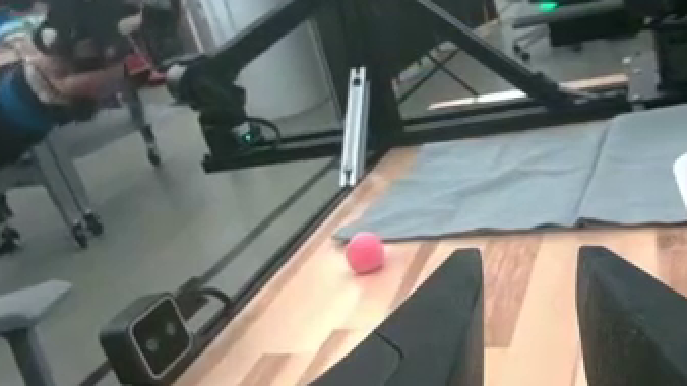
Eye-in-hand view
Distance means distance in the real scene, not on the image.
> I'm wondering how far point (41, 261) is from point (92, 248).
The vector from point (92, 248) to point (41, 261) has a length of 237 mm.
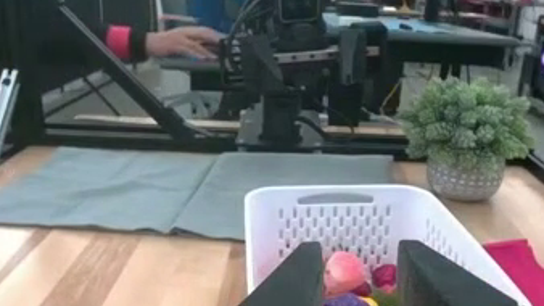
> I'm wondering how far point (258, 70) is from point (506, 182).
The vector from point (506, 182) to point (258, 70) has a length of 362 mm.
